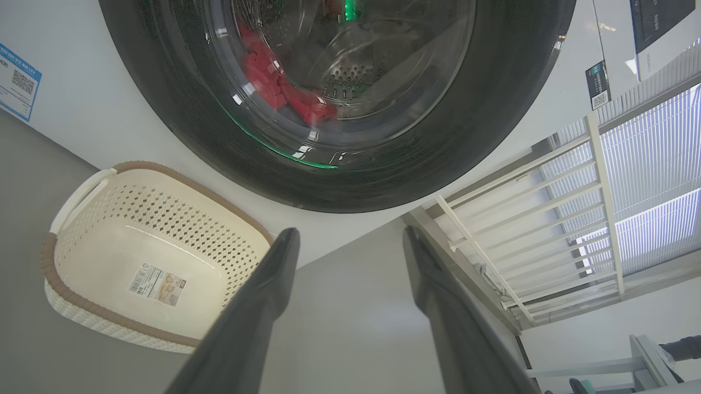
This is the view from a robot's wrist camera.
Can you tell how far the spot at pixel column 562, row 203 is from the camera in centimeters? 159.3 centimetres
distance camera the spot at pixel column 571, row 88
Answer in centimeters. 34.0 centimetres
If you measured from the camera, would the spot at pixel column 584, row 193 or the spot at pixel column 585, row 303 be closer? the spot at pixel column 584, row 193
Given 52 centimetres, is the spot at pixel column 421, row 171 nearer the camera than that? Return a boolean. true
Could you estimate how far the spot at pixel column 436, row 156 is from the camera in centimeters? 37.7 centimetres
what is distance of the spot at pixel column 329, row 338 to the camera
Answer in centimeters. 69.0 centimetres
